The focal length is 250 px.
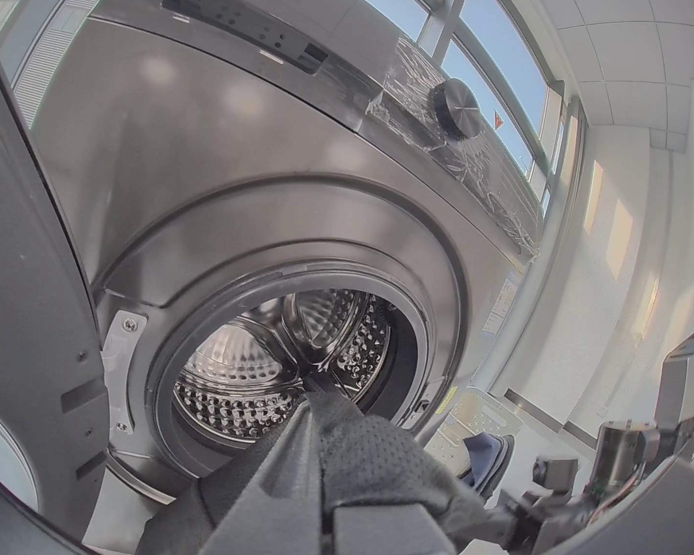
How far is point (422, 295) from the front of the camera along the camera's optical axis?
0.277 metres

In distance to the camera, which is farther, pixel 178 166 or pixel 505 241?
pixel 505 241

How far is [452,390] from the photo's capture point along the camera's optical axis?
0.382m

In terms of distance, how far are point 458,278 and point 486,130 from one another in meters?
0.176

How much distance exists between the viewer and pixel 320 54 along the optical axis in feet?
0.448

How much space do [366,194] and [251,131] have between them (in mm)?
101

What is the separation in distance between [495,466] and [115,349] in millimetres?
816

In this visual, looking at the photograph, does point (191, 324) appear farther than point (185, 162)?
Yes

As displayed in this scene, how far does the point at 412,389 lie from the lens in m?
0.326

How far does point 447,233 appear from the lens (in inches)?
10.08

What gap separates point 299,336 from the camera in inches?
22.04

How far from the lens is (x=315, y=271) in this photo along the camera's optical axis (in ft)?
0.650

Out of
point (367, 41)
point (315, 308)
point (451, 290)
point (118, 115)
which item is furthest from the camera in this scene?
point (315, 308)

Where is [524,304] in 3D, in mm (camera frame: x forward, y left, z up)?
(1813, -1426, -220)

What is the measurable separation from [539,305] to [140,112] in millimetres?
2546

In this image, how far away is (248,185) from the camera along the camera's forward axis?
154mm

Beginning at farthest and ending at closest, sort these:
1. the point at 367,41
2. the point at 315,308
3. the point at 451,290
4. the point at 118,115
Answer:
the point at 315,308 > the point at 451,290 > the point at 367,41 > the point at 118,115

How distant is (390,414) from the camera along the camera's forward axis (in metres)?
0.339

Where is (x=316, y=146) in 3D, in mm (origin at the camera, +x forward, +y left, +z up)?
(163, 20, 92)

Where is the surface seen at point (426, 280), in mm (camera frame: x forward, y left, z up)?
(275, -88, -4)

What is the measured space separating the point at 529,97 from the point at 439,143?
7.737 ft

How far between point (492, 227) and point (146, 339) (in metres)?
0.374

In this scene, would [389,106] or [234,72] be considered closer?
[234,72]
